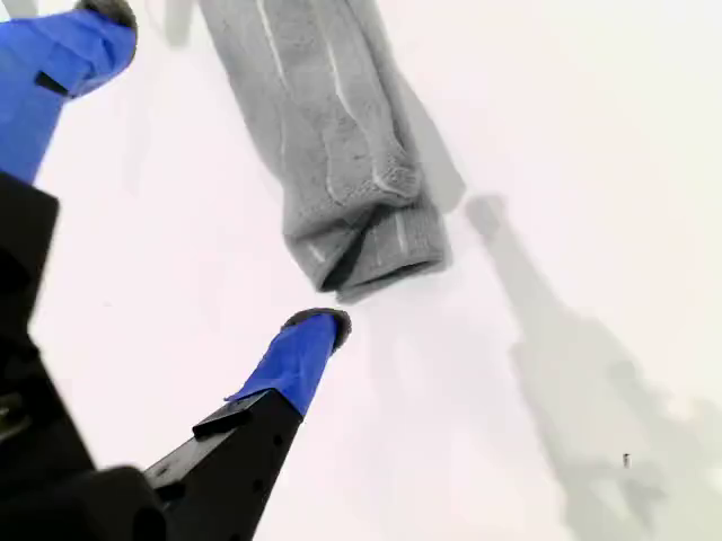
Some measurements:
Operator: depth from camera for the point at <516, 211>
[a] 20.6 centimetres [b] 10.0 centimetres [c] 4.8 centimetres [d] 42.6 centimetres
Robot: [a] 20.6 centimetres
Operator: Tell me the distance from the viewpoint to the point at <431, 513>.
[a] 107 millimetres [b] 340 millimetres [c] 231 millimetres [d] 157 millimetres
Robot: [c] 231 millimetres
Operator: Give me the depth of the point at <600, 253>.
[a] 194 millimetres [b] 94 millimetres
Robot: [a] 194 millimetres
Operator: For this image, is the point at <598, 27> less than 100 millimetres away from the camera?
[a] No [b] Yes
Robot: [a] No
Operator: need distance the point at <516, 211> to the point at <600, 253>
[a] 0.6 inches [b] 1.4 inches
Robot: [b] 1.4 inches
